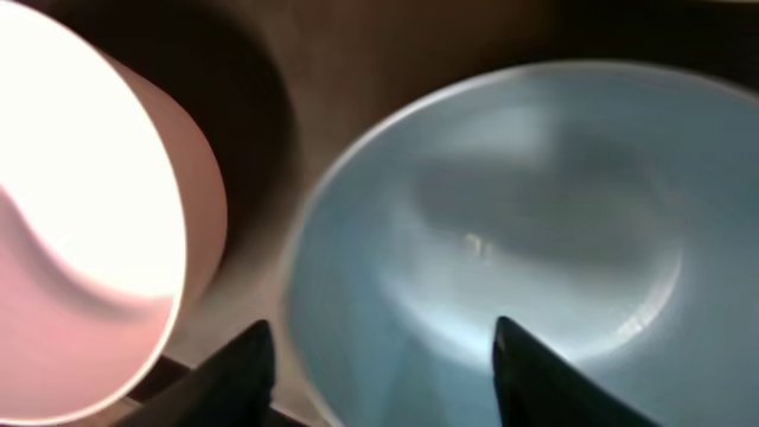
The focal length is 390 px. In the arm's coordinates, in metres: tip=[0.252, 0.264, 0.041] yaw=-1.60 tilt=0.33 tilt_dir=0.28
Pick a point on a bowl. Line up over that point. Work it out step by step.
Bowl: at (541, 202)
Going straight down, the gripper lands at: (389, 294)
Gap right in the image ≈ 0.052 m
Gap up in the image ≈ 0.034 m
Image right, in the arm's axes = (cos(yaw), sin(yaw)) = (cos(-1.60), sin(-1.60)) = (-0.029, -1.000)
Image up, in the arm's axes = (-sin(yaw), cos(yaw)) = (1.000, -0.029)
Move = gap right * image right + gap up * image up = 0.052 * (-0.029, -1.000) + 0.034 * (1.000, -0.029) = (0.032, -0.053) m
New position = tip + move = (0.252, 0.264) + (0.032, -0.053) = (0.284, 0.211) m
Distance to move = sqrt(0.032^2 + (-0.053)^2) = 0.062 m
Already lined up (within 0.02 m)? 0.062 >= 0.02, so no
